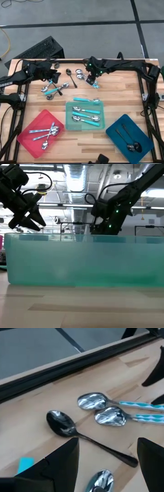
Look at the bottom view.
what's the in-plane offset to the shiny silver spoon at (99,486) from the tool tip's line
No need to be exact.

0.00 m to the left / 0.11 m down.

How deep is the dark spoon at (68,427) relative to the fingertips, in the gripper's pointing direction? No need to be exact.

About 0.15 m.

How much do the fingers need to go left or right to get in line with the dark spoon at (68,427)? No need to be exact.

0.05 m to the left.

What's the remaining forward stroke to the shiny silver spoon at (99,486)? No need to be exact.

About 0.09 m.

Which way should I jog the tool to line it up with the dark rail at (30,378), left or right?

Left.

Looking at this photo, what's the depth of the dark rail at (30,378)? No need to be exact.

About 0.29 m.

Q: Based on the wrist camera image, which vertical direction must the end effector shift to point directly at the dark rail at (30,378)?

Up.

